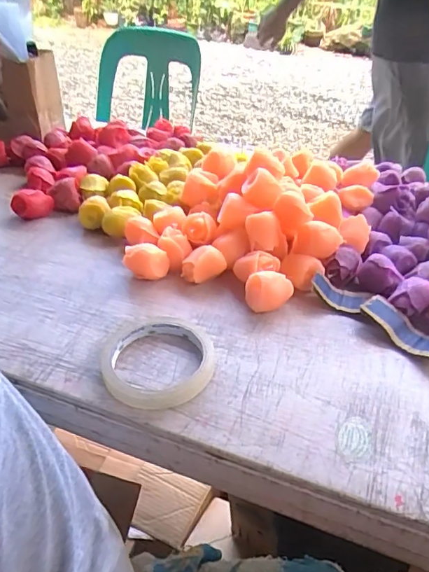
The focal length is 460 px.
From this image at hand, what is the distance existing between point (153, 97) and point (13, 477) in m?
1.522

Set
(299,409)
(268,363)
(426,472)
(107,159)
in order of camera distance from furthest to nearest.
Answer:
(107,159) > (268,363) > (299,409) > (426,472)

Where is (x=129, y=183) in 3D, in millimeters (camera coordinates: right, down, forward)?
(-109, -132, 609)

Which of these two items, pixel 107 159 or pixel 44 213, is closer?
pixel 44 213

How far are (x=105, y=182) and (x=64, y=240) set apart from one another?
0.115 metres

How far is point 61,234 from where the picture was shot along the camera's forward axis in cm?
56.1

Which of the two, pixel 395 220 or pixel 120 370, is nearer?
pixel 120 370

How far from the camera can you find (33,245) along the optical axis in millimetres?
533

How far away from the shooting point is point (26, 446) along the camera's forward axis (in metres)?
0.258

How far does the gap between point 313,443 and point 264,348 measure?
0.100 metres

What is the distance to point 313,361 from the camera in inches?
15.55

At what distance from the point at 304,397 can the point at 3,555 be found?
22.5 cm

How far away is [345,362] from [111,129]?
0.534 meters

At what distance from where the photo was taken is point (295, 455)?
0.324 m

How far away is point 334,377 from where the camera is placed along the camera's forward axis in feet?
1.247

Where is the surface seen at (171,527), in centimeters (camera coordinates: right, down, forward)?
(-7.4, 41.5, 79.0)

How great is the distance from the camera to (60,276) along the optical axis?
48.8 centimetres

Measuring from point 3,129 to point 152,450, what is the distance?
605 millimetres

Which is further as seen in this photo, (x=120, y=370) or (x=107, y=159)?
(x=107, y=159)

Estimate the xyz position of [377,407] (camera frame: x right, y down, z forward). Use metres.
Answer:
(0.128, 0.095, 0.356)

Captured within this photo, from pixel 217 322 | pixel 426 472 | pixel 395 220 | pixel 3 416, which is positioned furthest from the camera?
pixel 395 220

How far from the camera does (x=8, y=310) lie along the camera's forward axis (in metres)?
0.449

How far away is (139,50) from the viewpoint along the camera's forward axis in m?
1.420
